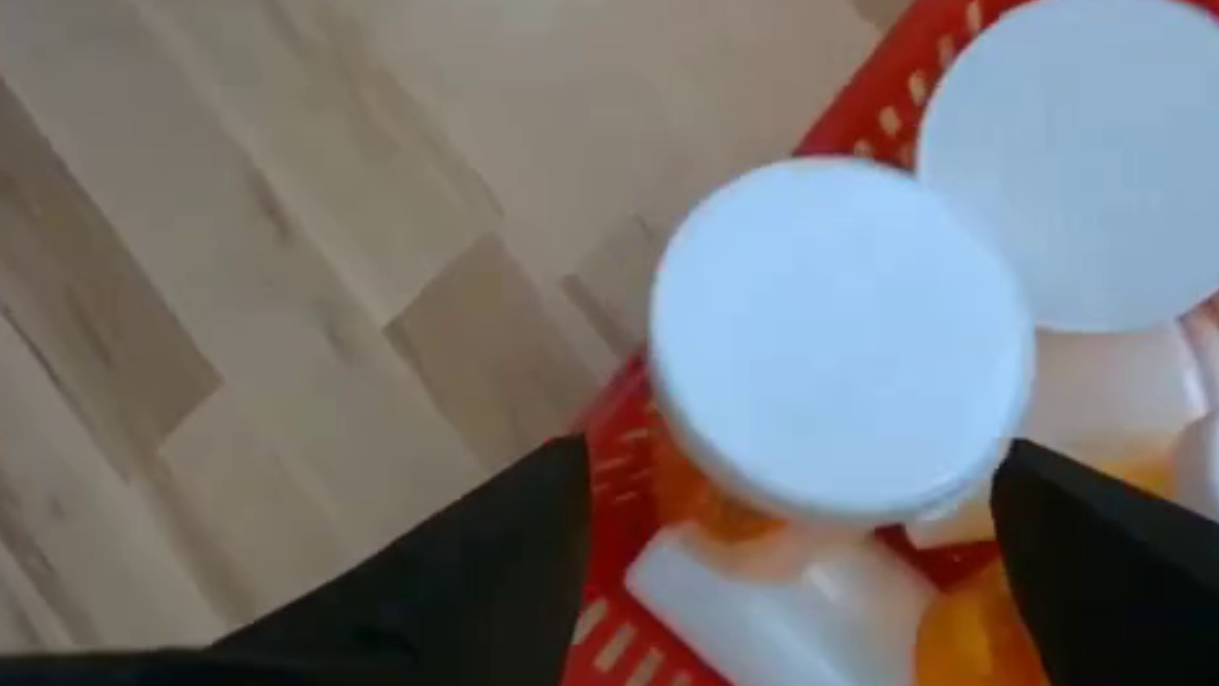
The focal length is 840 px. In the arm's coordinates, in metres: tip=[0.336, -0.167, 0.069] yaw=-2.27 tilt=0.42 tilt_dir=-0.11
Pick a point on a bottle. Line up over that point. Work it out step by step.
Bottle: pixel (803, 635)
Going straight down, the gripper lands at: (807, 464)
Offset right in the picture ~ -0.005 m
Offset up in the picture ~ -0.036 m
Picture right, in the arm's axes = (cos(yaw), sin(yaw)) = (cos(-2.27), sin(-2.27)) = (-0.644, -0.765)
Picture up, in the arm's axes = (-sin(yaw), cos(yaw)) = (0.765, -0.644)
Move = offset right * picture right + offset up * picture up = -0.005 * (-0.644, -0.765) + (-0.036) * (0.765, -0.644) = (-0.024, 0.027) m
Goal = tip + move = (0.336, -0.167) + (-0.024, 0.027) = (0.312, -0.140) m
Distance to move = sqrt((-0.024)**2 + 0.027**2) = 0.036 m
Lined up before the move (within 0.02 m)? 0.036 >= 0.02, so no
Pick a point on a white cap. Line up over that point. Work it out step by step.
White cap: pixel (1103, 125)
Going straight down, the gripper lands at: (807, 464)
Offset right in the picture ~ 0.037 m
Offset up in the picture ~ 0.043 m
Picture right, in the arm's axes = (cos(yaw), sin(yaw)) = (cos(-2.27), sin(-2.27)) = (-0.644, -0.765)
Picture up, in the arm's axes = (-sin(yaw), cos(yaw)) = (0.765, -0.644)
Move = offset right * picture right + offset up * picture up = 0.037 * (-0.644, -0.765) + 0.043 * (0.765, -0.644) = (0.009, -0.056) m
Goal = tip + move = (0.336, -0.167) + (0.009, -0.056) = (0.345, -0.223) m
Distance to move = sqrt(0.009**2 + (-0.056)**2) = 0.057 m
Lined up before the move (within 0.02 m)? 0.057 >= 0.02, so no
